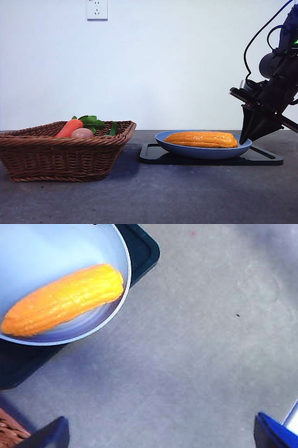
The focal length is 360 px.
- The spot at pixel (105, 285) is how far from the camera? (Unit: cm) Just the number.
= 41.7
- What's the distance between the corn @ (61, 299) and the plate @ (22, 233)? (Unit: cm) Just the number.
= 12.1
- Where along the depth axis is the spot at pixel (263, 268), counting from the camera? (Unit: cm) Just the number.
= 53.3
- Camera-to-plate @ (22, 233) range? (Unit: cm) Just the number.
= 45.7
- Give the depth of the spot at pixel (211, 446) relative to the camera. (Unit: cm) Just the number.
= 42.0
